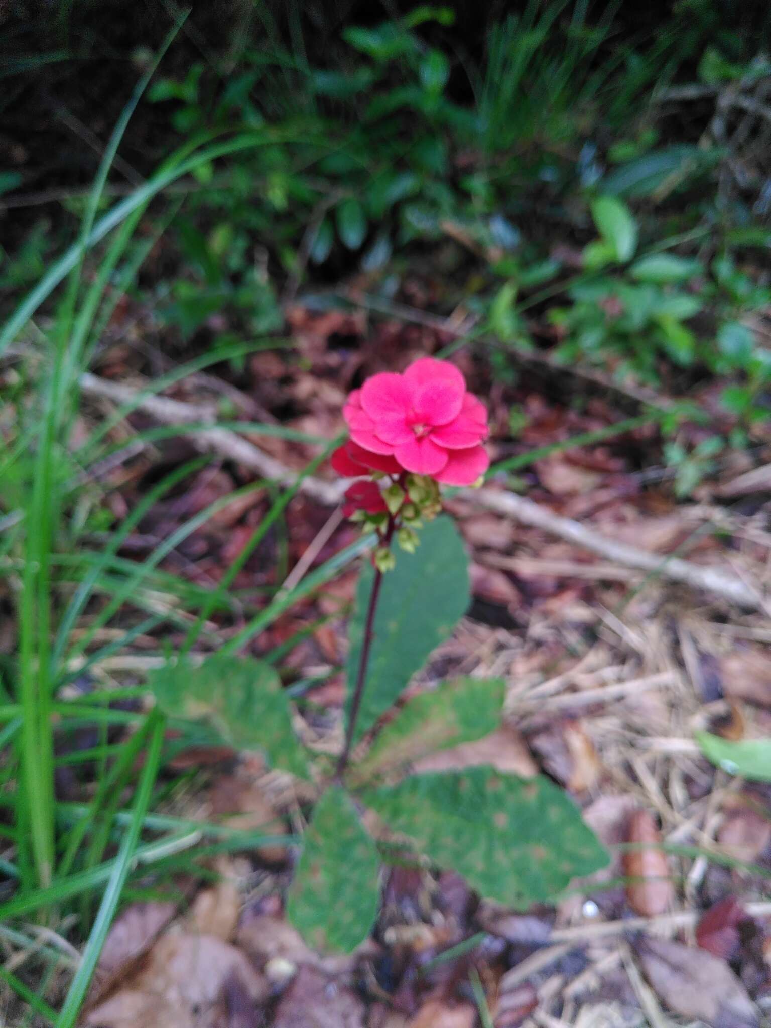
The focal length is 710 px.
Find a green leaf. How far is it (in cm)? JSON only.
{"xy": [494, 830], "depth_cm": 24.0}
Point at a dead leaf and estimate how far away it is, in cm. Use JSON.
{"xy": [485, 753], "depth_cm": 30.2}
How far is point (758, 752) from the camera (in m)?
0.284
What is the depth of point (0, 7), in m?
0.388
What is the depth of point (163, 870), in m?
0.255
